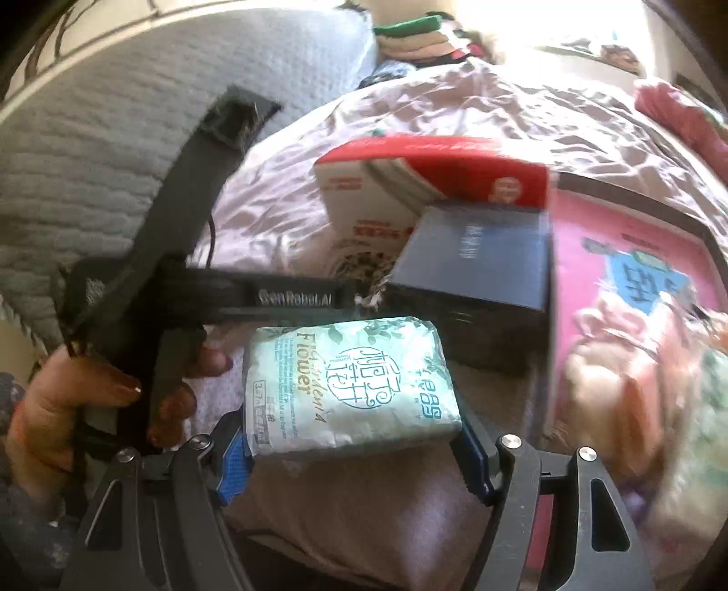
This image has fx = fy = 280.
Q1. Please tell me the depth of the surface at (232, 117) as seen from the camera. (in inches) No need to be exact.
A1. 3

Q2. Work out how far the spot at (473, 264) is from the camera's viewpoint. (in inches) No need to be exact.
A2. 5

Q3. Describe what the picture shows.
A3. A hand-held gripper holds a pale green packet with floral print above a bed, with a red and white box, a dark box and a pink-bottomed tray of items nearby.

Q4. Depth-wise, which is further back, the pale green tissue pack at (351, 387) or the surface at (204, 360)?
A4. surface at (204, 360)

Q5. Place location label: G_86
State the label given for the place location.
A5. G_86

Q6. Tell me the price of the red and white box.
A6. The photo doesn't show what the red and white box cost, so I can't tell.

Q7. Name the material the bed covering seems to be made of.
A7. Fabric

